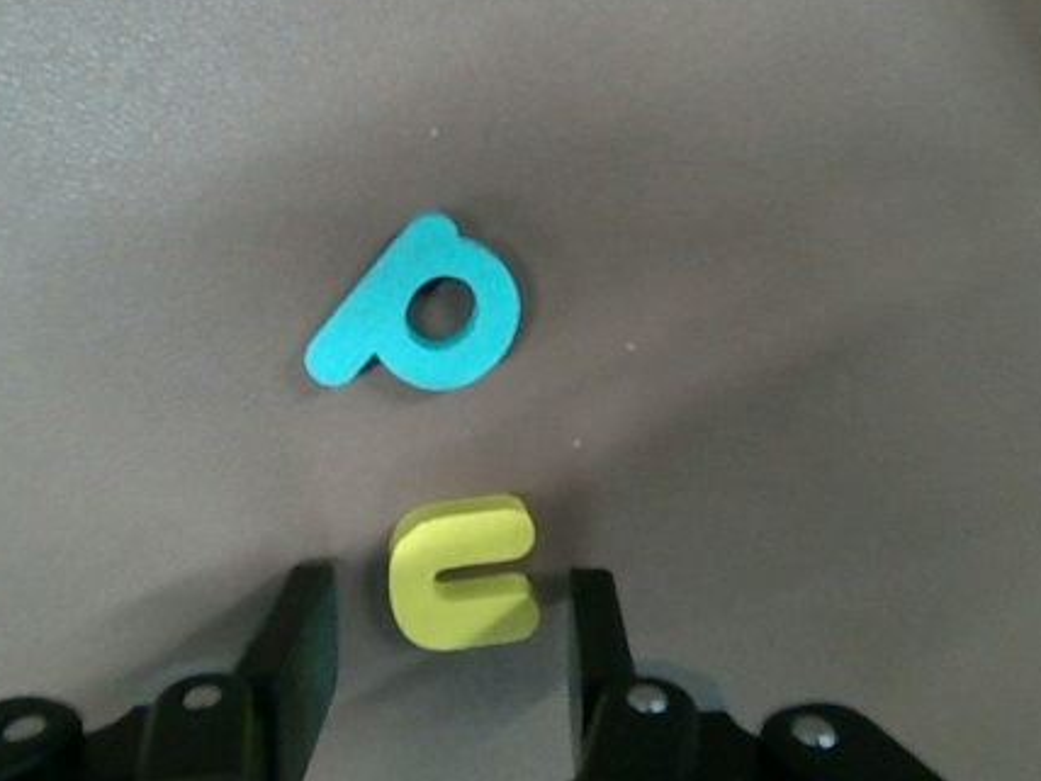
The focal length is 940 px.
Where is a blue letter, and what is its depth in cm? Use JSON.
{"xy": [370, 327], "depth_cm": 14.4}
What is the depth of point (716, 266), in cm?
15.9
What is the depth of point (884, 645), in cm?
17.3
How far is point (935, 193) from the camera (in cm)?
16.2
